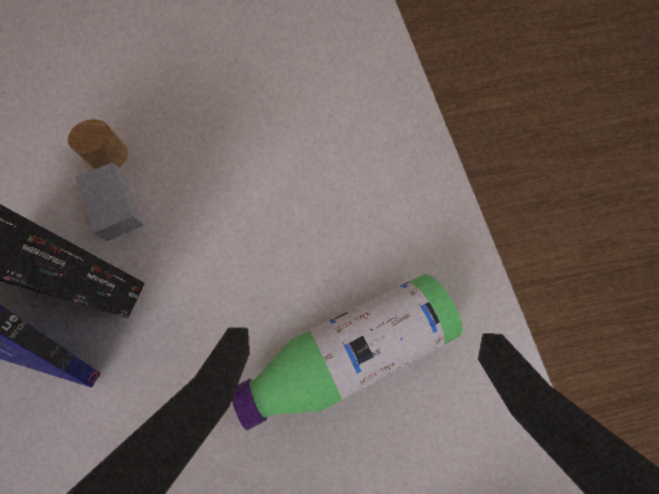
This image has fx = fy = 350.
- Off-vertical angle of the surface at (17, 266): 0°
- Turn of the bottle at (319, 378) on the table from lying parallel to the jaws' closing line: 28°
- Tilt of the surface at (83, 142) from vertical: 90°
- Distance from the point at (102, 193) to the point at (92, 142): 4.8 centimetres
